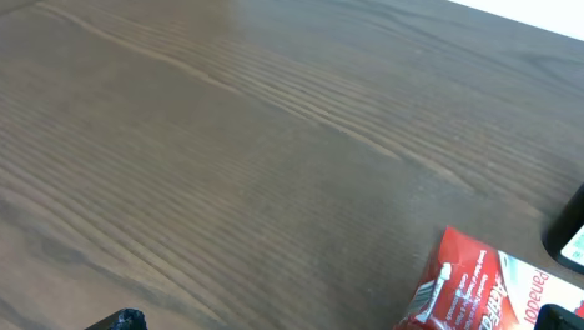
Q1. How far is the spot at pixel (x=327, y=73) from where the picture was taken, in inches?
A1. 16.3 inches or so.

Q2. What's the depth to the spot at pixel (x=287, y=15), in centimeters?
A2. Roughly 50.2 centimeters.

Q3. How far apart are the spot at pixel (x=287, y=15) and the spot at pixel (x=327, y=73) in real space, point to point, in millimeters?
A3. Around 131 millimeters.

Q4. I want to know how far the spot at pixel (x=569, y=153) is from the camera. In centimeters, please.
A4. Close to 33.6 centimeters.

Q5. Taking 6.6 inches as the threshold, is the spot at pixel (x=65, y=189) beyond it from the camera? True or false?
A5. true

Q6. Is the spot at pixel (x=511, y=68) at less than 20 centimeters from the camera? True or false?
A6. false

